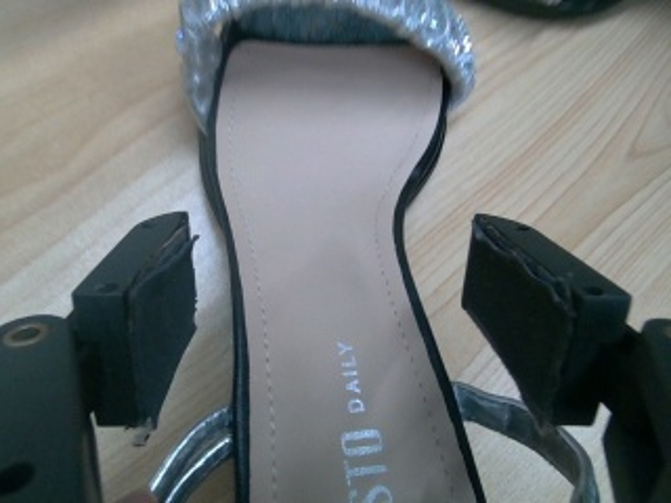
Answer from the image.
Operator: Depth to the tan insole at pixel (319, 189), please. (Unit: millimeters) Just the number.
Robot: 137
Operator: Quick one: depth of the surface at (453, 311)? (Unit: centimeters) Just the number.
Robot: 16.1
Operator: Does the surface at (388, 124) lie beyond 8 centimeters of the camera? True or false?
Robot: True.
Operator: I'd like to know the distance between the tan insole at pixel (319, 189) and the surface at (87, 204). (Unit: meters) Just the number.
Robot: 0.075
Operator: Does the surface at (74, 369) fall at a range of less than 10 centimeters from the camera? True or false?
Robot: True.
